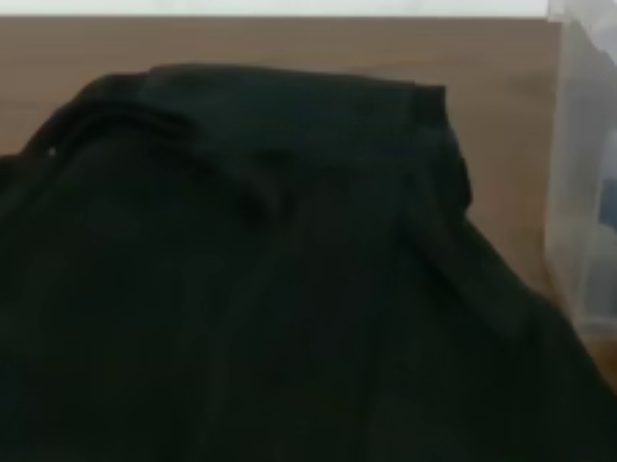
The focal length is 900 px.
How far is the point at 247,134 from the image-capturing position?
1.238 feet

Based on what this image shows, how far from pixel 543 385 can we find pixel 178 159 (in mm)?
165

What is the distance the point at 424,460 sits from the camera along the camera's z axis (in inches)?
10.37

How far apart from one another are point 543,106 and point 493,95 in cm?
2.8

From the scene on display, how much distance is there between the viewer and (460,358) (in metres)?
0.29

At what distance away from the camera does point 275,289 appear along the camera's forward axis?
0.31m

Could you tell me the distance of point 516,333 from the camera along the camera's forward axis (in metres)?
0.30

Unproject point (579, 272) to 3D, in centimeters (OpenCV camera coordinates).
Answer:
(10.6, 1.6, 36.6)

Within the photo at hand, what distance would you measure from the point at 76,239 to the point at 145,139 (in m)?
0.07

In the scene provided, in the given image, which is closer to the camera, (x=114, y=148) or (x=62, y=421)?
(x=62, y=421)

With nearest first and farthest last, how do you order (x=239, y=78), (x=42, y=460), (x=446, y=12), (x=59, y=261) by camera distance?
(x=42, y=460) < (x=59, y=261) < (x=239, y=78) < (x=446, y=12)

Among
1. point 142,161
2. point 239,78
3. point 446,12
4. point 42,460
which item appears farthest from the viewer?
point 446,12

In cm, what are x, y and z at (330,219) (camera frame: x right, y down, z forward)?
(0.7, -0.5, 34.0)

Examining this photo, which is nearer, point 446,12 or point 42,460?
point 42,460

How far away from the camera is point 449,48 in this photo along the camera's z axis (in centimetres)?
57.3

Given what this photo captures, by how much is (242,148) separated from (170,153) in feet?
0.10

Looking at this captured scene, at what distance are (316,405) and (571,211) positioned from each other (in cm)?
15.3

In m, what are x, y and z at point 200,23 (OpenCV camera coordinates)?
(-0.073, -0.140, 0.593)

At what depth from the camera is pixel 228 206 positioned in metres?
0.34

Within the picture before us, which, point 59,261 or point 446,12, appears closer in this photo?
point 59,261

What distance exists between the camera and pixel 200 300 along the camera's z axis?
301 millimetres

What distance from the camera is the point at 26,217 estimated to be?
326 mm

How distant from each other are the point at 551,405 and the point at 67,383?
0.476 feet
